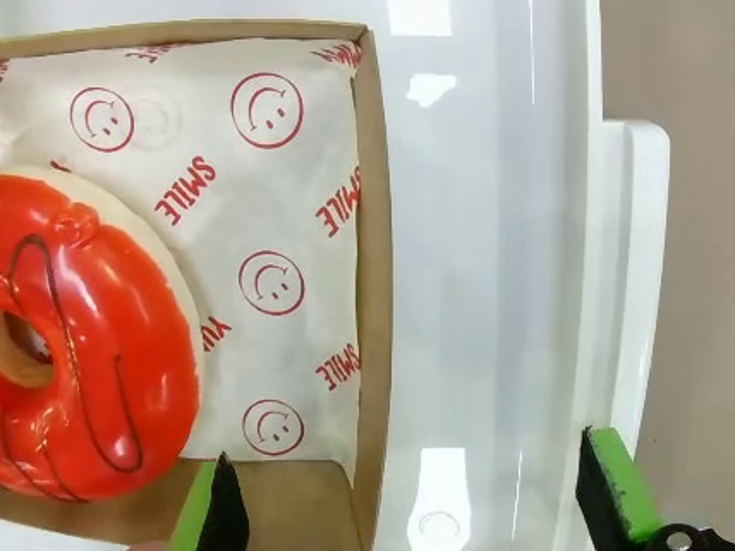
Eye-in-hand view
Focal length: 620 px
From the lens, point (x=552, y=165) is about 15 centimetres away.
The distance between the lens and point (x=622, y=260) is 15 centimetres.
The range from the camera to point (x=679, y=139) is 15 centimetres.
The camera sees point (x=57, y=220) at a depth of 13 centimetres.
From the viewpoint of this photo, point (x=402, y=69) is 15 centimetres away.
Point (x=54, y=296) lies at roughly 14 centimetres from the camera.
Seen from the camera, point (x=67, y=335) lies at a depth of 14 centimetres.
